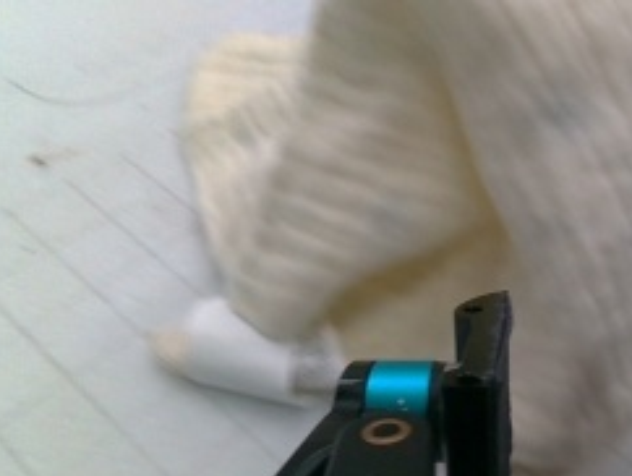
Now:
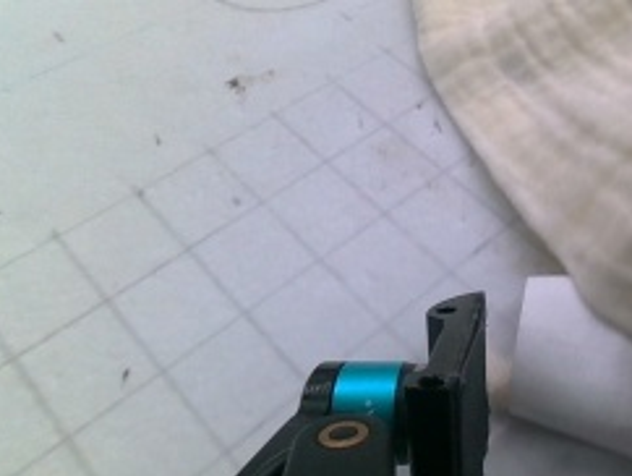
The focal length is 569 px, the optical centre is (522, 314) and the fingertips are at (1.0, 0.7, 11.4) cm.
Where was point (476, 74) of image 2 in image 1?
[214, 142]
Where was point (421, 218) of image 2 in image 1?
[178, 252]
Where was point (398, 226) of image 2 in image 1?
[157, 259]
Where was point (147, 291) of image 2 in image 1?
out of view
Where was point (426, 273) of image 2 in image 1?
[178, 292]
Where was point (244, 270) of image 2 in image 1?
[26, 300]
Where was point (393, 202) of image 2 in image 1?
[158, 243]
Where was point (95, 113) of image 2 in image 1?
out of view
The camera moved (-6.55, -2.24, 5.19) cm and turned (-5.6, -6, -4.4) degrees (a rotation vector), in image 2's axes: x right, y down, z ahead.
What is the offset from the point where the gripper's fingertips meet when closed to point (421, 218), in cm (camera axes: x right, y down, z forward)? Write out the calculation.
Match in image 1: (178, 252)
Lens distortion: small
Without the rotation = (178, 252) rotated by (5.6, 6, 4.4) degrees = (257, 177)
Parallax in x = 257 - 421 = -164 px
Pixels from centre = 257 - 522 = -265 px
Depth = (focal length * move right - pixels from centre * move ahead) / parallax = (569 * (-6.55) - (-265) * 5.19) / (-164) = (-3726.95 - (-1375.35)) / (-164) = -2351.6 / (-164) = 14.3 cm
Right of the camera = (x - centre x) * depth / focal length = (421 - 522) * 14.3 / 569 = -2.5 cm
Down from the camera = (y - centre y) * depth / focal length = (218 - 314) * 14.3 / 569 = -2.4 cm
From the fingertips = (right, down, depth) - fingertips = (-2.5, -2.4, 14.3) - (1.0, 0.7, 11.4) = (-3.5, -3.1, 2.9) cm
Between the fingers? no
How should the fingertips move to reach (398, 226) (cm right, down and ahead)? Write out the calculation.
Match in image 1: (157, 259)
Lens distortion: small
Without the rotation = (157, 259) rotated by (5.6, 6, 4.4) degrees = (238, 182)
Parallax in x = 238 - 398 = -160 px
Pixels from centre = 238 - 522 = -284 px
Depth = (focal length * move right - pixels from centre * move ahead) / parallax = (569 * (-6.55) - (-284) * 5.19) / (-160) = (-3726.95 - (-1473.96)) / (-160) = -2252.99 / (-160) = 14.1 cm
Right of the camera = (x - centre x) * depth / focal length = (398 - 522) * 14.1 / 569 = -3.1 cm
Down from the camera = (y - centre y) * depth / focal length = (226 - 314) * 14.1 / 569 = -2.2 cm
From the fingertips = (right, down, depth) - fingertips = (-3.1, -2.2, 14.1) - (1.0, 0.7, 11.4) = (-4.1, -2.9, 2.7) cm
Between the fingers? no
